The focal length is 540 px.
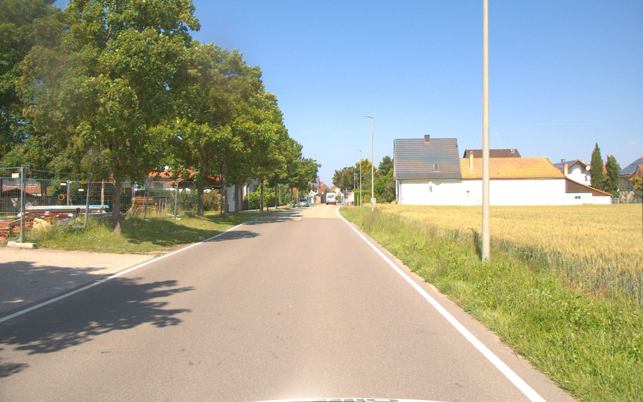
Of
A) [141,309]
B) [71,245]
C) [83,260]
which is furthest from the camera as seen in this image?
[71,245]

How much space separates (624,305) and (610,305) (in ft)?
1.22

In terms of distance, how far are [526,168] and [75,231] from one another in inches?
2849

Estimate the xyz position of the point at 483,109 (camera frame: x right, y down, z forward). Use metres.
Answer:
(3.29, -1.77, 11.38)

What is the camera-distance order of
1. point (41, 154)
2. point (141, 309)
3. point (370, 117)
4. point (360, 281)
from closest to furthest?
point (141, 309) < point (360, 281) < point (41, 154) < point (370, 117)

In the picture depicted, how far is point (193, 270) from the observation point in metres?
11.4

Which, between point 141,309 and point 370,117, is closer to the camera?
point 141,309

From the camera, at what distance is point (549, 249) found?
1033 centimetres

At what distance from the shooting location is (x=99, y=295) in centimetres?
842

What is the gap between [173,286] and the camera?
9.35m

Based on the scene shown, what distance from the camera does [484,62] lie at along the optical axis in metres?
11.4

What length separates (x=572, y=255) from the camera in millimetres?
9346

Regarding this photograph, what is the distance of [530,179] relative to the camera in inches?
3059

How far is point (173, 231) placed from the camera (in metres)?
22.5

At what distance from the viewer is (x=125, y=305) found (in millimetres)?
7773

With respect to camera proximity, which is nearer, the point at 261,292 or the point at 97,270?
the point at 261,292

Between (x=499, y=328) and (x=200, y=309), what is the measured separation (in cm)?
393

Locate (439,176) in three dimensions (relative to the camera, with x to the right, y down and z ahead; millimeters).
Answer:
(16349, -3000, 78374)

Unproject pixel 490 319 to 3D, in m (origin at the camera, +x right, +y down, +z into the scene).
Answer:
(1.99, 1.41, 6.59)

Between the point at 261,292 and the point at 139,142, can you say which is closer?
the point at 261,292

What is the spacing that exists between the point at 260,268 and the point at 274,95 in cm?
3491

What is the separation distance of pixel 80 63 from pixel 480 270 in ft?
43.3

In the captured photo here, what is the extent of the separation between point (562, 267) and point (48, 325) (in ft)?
26.5
